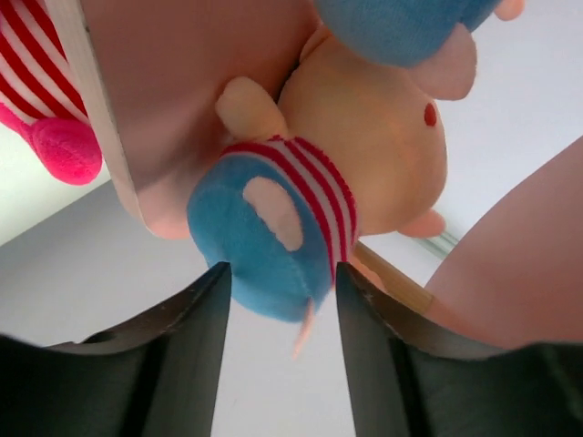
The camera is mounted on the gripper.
Is it more than 30 cm from the camera to the pink board at (183,91)? Answer yes or no.

no

Based on this photo, what's the distance between the pale wooden post at (392,278) and the pink board at (183,91)?

17.4 cm

Camera-to-blue-suited doll at (300,227) range?

13.3 cm

Pixel (294,371) is how far from the camera?

41.9 cm

Q: distance between pixel (197,127) and the blue-suited doll at (300,227)?

6.3 cm

Tell me whether pixel (178,369) is closer to the camera than the pale wooden post at (392,278). Answer yes or no.

yes

how far away is pixel (42,34) from pixel (160,312)

18.8 cm

Pixel (234,397) — depth?

38.6 cm

